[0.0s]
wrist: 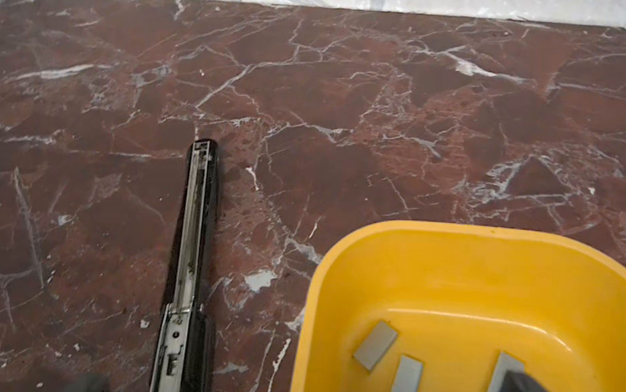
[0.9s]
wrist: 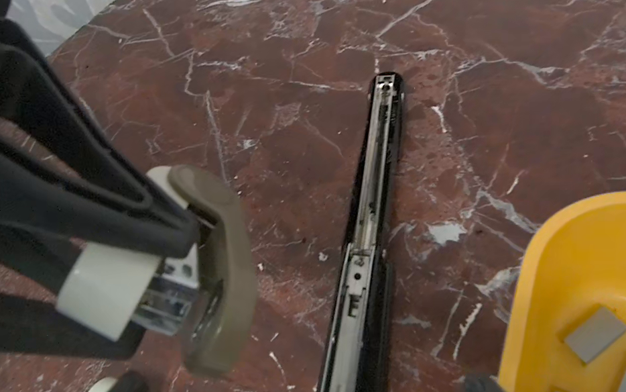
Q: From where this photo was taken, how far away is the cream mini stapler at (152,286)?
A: 4.3 in
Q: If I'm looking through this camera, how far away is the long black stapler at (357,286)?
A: 10.0 in
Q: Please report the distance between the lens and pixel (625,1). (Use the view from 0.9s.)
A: 14.0 in
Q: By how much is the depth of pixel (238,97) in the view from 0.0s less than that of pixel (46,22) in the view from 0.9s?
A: 6.3 in
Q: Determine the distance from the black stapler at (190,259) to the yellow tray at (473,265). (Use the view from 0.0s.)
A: 6.9 in
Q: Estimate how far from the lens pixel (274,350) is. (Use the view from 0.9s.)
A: 10.8 in
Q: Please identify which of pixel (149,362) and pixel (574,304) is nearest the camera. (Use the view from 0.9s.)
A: Pixel (574,304)
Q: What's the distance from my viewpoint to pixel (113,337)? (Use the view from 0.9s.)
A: 4.1 in
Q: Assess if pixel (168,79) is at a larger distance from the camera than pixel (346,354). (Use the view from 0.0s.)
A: Yes
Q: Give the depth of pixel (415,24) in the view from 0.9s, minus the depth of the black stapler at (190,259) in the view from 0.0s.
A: 4.1 in
